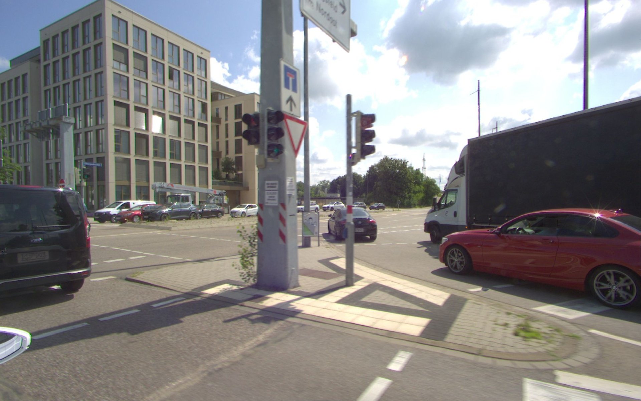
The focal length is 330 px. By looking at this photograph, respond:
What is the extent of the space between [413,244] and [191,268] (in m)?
8.46

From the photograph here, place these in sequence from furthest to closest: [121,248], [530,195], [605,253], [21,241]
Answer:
1. [121,248]
2. [530,195]
3. [605,253]
4. [21,241]

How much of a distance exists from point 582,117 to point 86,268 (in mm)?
11025

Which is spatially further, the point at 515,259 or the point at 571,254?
the point at 515,259

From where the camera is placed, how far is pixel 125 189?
44.3 metres

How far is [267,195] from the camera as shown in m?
67.3

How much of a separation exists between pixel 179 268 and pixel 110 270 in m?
1.69

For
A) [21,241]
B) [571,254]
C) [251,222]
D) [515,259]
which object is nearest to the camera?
[21,241]

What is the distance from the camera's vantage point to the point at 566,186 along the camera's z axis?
841 centimetres

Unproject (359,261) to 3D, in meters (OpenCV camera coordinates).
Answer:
(1.06, 1.45, 9.10)

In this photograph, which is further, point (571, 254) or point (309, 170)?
point (309, 170)

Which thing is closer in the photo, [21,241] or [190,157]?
[21,241]

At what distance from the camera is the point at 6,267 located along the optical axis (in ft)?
14.7

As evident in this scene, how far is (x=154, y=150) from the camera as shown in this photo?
4738cm

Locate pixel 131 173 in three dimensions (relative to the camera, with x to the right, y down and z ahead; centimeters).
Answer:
(-2574, -425, 4446)

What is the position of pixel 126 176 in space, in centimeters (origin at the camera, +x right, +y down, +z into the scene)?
(-2609, -389, 4385)

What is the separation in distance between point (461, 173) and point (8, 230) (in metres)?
12.0

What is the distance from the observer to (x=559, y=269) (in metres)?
5.43

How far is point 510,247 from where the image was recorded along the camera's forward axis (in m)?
6.06

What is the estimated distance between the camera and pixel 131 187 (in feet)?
146

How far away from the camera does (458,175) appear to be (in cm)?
1199

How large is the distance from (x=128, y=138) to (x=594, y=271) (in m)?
50.7

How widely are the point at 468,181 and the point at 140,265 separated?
1050 centimetres
